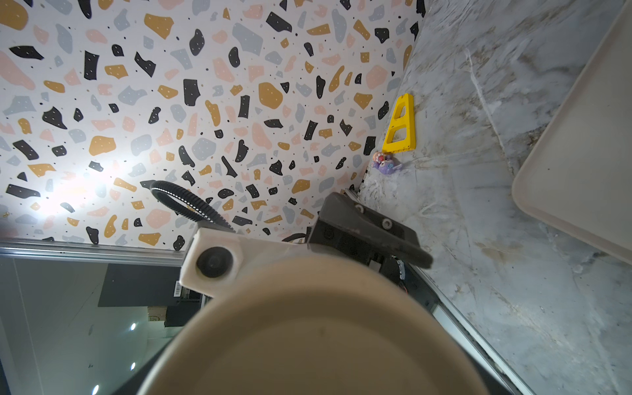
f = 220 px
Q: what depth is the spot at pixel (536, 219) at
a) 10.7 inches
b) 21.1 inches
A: a)
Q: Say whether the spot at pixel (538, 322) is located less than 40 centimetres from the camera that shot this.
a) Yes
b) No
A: a)
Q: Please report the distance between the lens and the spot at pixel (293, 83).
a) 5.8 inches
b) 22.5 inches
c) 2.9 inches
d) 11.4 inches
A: b)
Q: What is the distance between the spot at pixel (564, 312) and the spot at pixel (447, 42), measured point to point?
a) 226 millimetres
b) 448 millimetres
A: b)
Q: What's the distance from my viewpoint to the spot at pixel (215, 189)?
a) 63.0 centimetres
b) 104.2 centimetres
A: a)
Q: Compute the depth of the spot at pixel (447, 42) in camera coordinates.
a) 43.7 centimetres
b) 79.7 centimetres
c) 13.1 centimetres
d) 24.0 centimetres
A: a)
